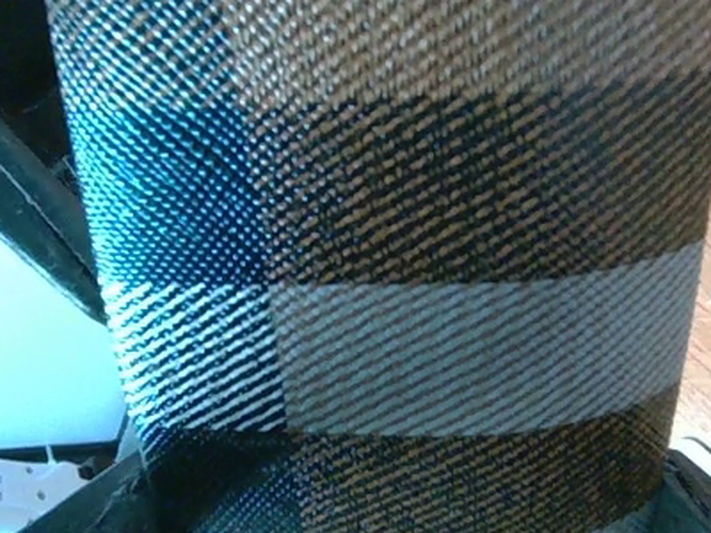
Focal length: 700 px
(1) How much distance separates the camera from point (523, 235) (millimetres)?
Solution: 61
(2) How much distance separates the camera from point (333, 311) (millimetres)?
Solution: 65
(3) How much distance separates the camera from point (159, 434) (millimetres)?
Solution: 73
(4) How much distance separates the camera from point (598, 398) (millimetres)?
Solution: 68
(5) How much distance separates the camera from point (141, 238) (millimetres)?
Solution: 65
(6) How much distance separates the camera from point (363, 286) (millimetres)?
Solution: 64
